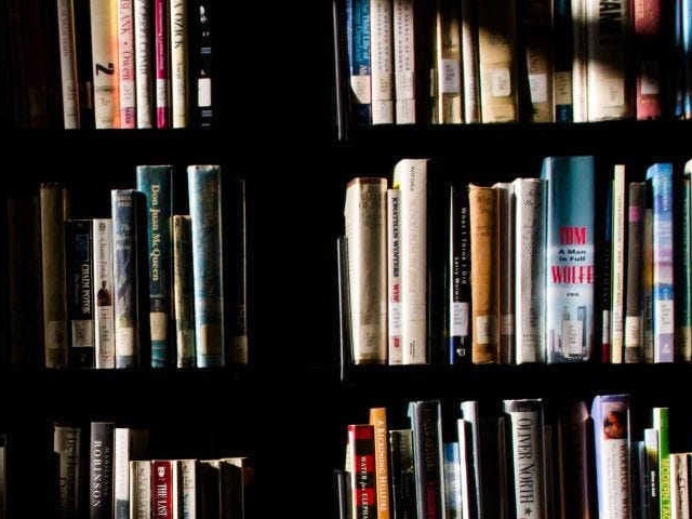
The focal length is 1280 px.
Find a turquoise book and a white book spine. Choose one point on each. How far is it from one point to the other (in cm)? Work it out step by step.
Turquoise book: pixel (570, 257), depth ≈ 151.1 cm
White book spine: pixel (413, 257), depth ≈ 151.6 cm
Gap across the image ≈ 18.4 cm
Depth gap = 151.6 − 151.1 = 0.5 cm
Straight-line distance = √(gap across the image² + depth gap²) = √(18.4² + 0.5²) = 18.4 cm
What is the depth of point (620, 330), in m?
1.511
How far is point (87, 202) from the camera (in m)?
1.790
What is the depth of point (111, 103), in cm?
152.6
